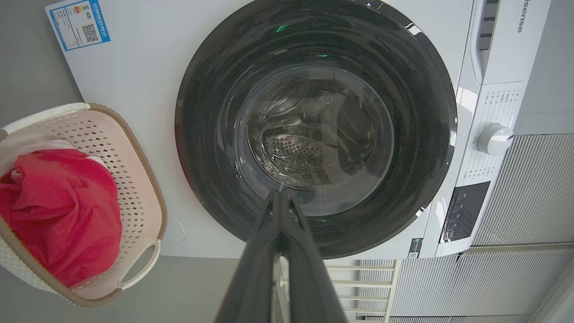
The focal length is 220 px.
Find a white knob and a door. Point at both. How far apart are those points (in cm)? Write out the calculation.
White knob: pixel (494, 139), depth ≈ 33.4 cm
Door: pixel (426, 148), depth ≈ 33.1 cm
Offset in the image plane ≈ 11.6 cm
Depth offset = 33.4 - 33.1 = 0.3 cm
Total distance = √(offset in the image plane² + depth offset²) = √(11.6² + 0.3²) = 11.6 cm
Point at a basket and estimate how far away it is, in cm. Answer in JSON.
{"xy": [150, 192], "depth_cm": 42.9}
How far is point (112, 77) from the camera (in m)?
0.366
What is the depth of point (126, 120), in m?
0.399
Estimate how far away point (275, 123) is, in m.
0.409
